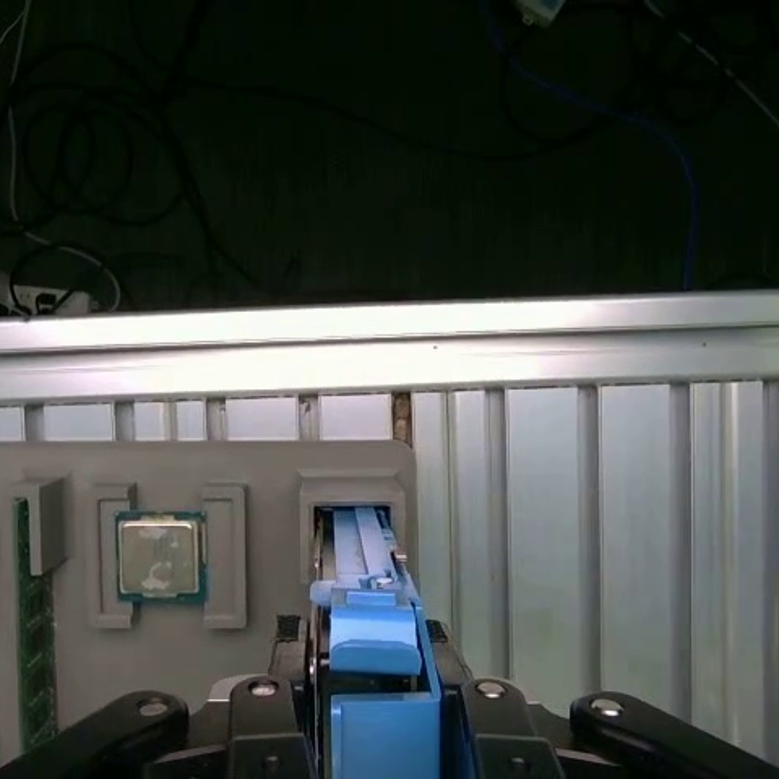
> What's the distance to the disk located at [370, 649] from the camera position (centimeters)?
12.7 cm
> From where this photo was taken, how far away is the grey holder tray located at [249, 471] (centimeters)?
27.0 cm
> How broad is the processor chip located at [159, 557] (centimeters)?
3.6 cm
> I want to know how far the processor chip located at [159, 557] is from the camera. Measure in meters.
0.260 m
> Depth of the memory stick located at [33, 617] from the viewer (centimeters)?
25.6 cm
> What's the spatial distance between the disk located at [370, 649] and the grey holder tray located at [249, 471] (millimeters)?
151 mm
